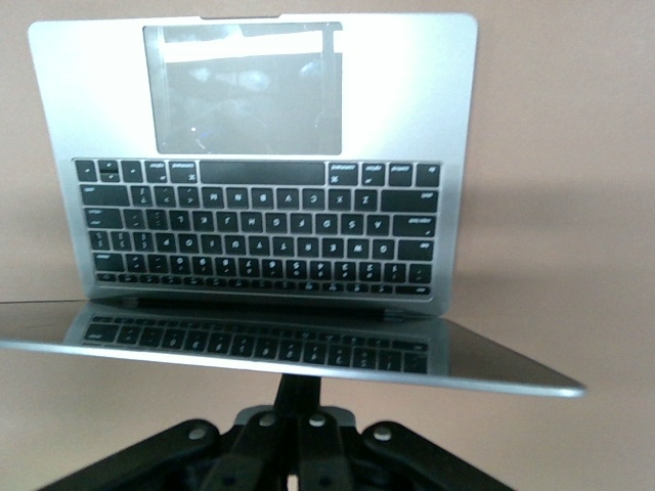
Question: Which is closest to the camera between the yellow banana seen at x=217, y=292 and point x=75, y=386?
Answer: Yellow banana not visible

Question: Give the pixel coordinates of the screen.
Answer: x=265, y=353

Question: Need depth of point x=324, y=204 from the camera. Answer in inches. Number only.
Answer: 11.4

